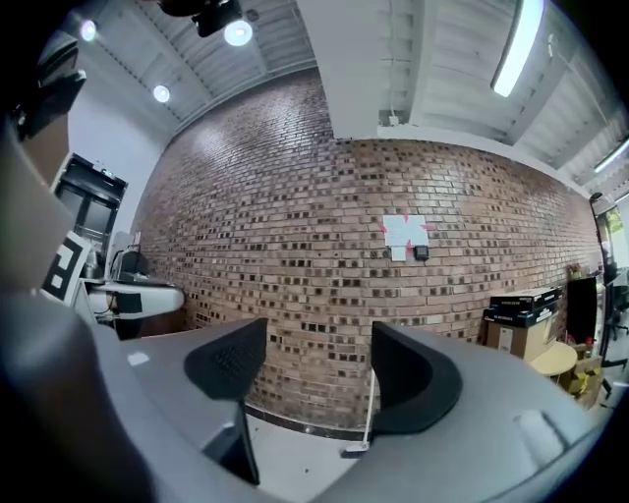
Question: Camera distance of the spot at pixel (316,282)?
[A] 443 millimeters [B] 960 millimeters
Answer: B

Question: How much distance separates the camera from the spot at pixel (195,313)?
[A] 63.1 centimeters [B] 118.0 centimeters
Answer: B

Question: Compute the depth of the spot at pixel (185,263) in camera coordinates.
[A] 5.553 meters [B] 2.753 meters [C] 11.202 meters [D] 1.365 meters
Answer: D

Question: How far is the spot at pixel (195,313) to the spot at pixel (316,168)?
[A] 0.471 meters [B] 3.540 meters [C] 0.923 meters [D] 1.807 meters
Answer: D

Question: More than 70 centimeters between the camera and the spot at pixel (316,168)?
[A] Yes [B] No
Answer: A

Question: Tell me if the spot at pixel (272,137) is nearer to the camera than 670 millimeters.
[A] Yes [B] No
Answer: B

